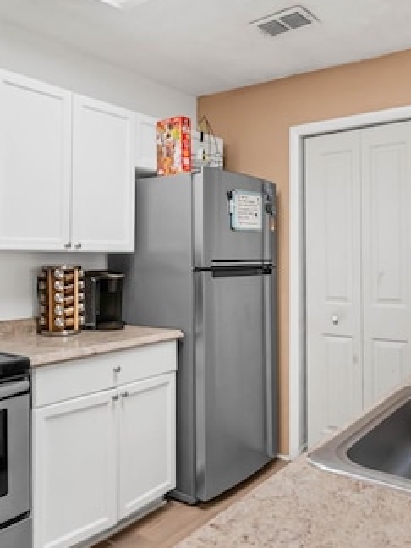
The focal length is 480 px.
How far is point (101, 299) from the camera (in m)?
2.50
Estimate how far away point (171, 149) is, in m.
2.64
